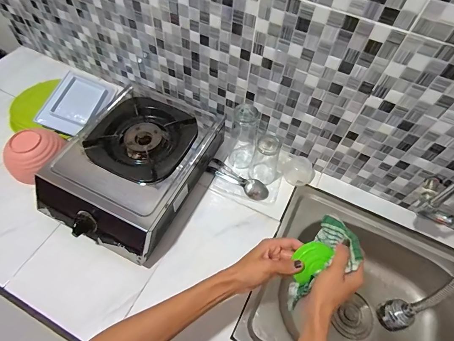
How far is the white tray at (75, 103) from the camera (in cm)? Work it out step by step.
Edge pixels: (34, 120), (116, 89)
Physical size ≈ 25.0 cm
Size in the image = √((116 − 34)² + (120 − 89)²) = 88 px
Focal length ≈ 280 px
Distance = focal length × physical size ÷ size in the image = 280 × 25.0 ÷ 88 = 79.5 cm
